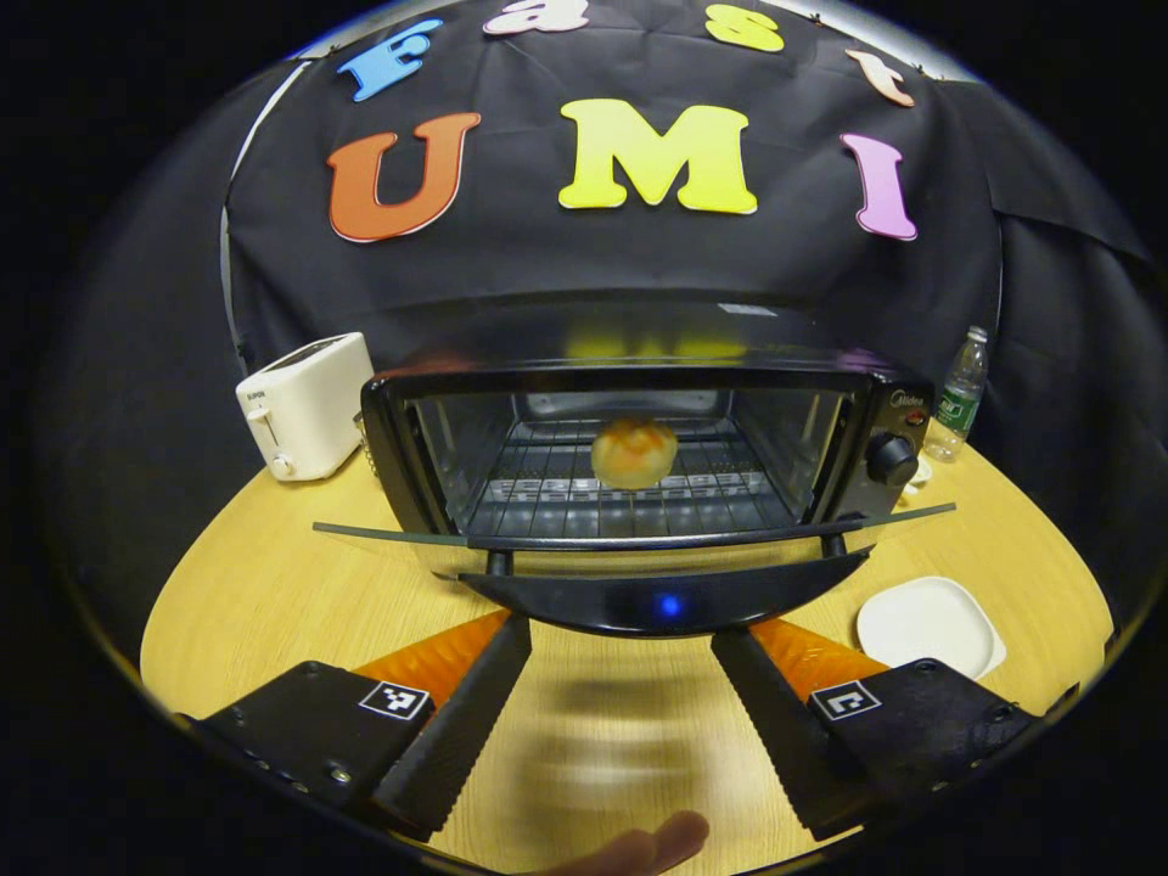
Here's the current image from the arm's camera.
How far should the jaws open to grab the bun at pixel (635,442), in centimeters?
6.1 cm.

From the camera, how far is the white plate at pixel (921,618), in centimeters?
20.7 cm.

